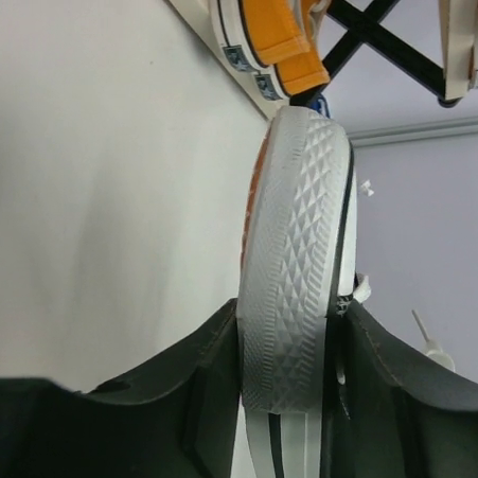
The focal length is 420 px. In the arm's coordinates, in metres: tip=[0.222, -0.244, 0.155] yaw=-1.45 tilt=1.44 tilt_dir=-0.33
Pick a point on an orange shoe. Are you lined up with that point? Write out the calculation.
Orange shoe: at (259, 32)
Where the gripper would land if it went straight down: (3, 316)
Error right in the image: about 0.117 m
Error up in the image: about 0.234 m
Image right, in the arm's axes = (cos(yaw), sin(yaw)) = (cos(-1.45), sin(-1.45)) = (0.121, -0.993)
Image up, in the arm's axes = (-sin(yaw), cos(yaw)) = (0.993, 0.121)
Move = error right * image right + error up * image up = 0.117 * (0.121, -0.993) + 0.234 * (0.993, 0.121) = (0.247, -0.088) m
Goal = tip + move = (0.222, -0.244) + (0.247, -0.088) = (0.469, -0.332) m
Distance to move = sqrt(0.247^2 + (-0.088)^2) = 0.262 m
Lined up (within 0.02 m)? 0.262 >= 0.02, so no
